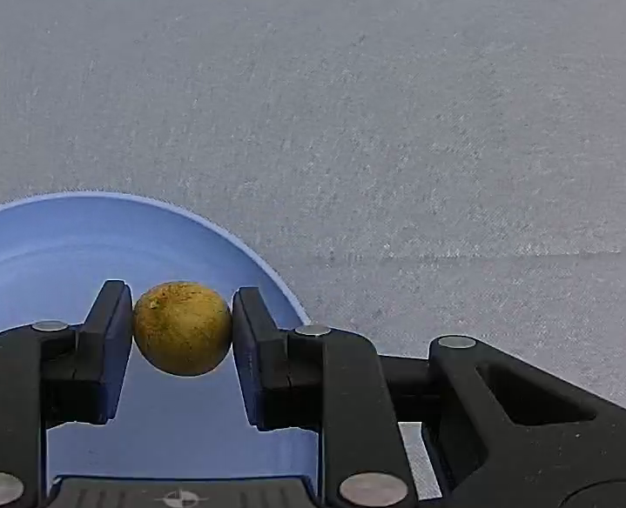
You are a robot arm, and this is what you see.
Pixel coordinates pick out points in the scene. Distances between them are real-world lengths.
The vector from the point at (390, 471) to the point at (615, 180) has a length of 0.265 m.
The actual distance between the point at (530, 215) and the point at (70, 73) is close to 0.245 m.
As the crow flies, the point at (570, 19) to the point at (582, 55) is 0.029 m.
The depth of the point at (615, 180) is 0.289 m.
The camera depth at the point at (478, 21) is 0.339 m.
